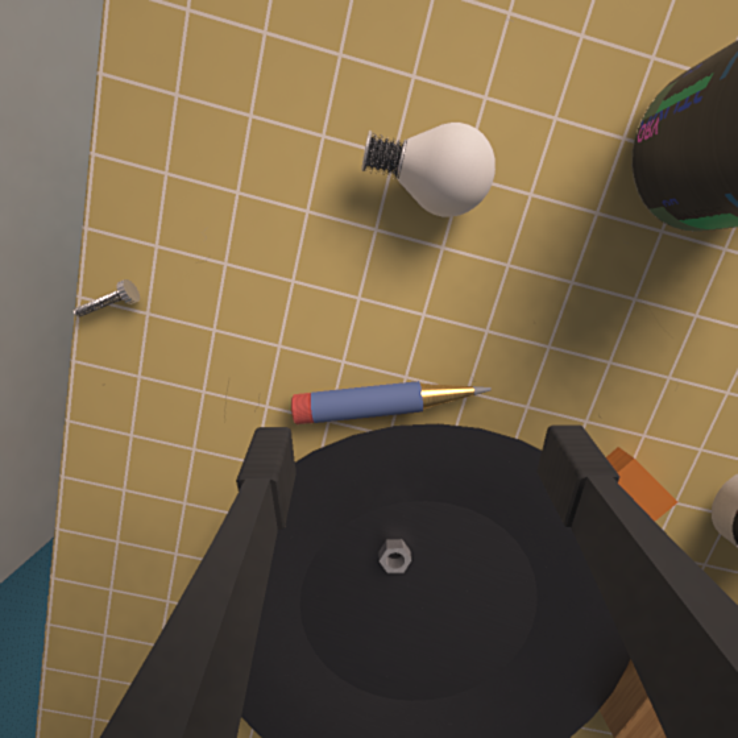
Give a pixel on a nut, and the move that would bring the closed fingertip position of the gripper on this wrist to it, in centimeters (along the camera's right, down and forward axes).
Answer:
(394, 563), offset (0.2, 9.3, 13.9)

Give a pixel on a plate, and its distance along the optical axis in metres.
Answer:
[440,624], 0.266 metres

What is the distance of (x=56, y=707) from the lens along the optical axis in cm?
28.4

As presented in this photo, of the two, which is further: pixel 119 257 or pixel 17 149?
pixel 17 149

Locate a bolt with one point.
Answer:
(111,298)

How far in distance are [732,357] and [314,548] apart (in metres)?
0.256

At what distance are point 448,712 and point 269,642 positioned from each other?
0.421 ft

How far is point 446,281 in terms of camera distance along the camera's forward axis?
0.722ft

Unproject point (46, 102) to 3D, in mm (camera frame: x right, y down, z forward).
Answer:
(-397, -329, 524)

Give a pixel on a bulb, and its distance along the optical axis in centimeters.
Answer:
(438, 166), 17.4 centimeters

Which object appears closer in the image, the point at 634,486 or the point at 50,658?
the point at 634,486

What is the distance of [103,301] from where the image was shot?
8.37 inches

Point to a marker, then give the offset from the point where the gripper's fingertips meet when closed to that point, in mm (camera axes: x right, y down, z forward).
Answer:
(374, 401), offset (-10, -5, 107)

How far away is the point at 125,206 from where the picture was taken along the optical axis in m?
0.210

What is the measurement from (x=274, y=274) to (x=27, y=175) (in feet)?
1.689

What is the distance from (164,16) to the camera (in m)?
0.191

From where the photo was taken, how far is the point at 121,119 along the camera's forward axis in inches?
7.91

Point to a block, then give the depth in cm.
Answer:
[641, 484], 23.2 cm

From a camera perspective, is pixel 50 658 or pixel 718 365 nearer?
pixel 718 365

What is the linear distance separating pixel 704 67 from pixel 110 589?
15.74 inches

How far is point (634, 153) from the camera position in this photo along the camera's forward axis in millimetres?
201

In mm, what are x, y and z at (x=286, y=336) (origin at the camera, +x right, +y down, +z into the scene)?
(-44, -17, 226)

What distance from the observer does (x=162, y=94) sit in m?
0.199
